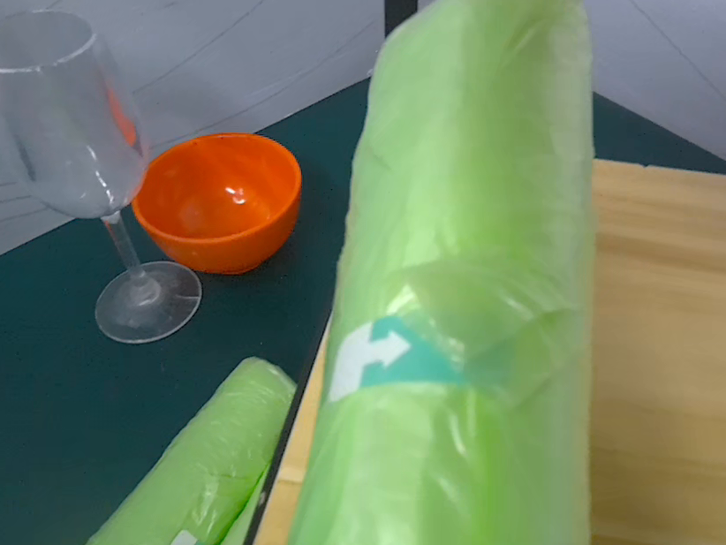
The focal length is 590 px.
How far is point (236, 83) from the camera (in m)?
0.56
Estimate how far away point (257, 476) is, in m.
0.30
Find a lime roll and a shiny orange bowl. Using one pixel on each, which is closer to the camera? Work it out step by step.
Lime roll: pixel (461, 329), depth: about 7.8 cm
Shiny orange bowl: pixel (218, 201), depth: about 47.3 cm
Comparison: 7.8 < 47.3
Closer: lime roll
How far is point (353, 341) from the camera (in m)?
0.09
